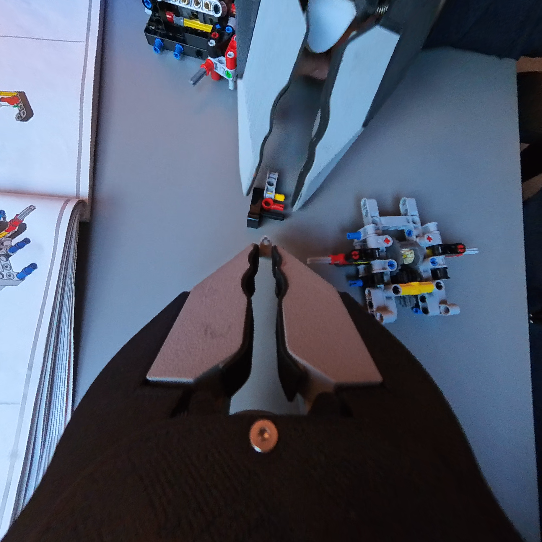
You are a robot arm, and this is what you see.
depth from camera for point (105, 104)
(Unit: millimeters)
Close to 173 mm.

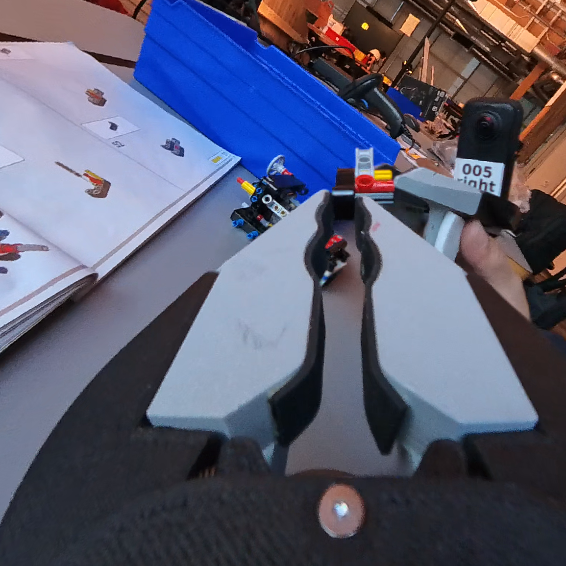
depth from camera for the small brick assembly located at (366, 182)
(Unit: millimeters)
Close to 155 mm.

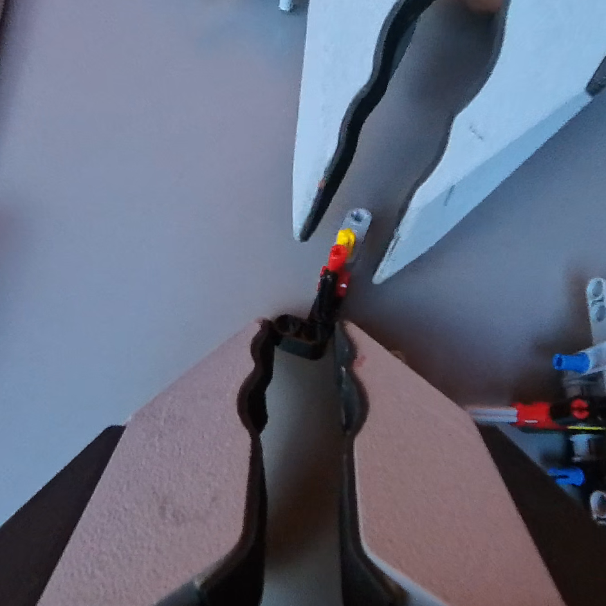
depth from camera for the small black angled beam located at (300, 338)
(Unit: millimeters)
Close to 141 mm.

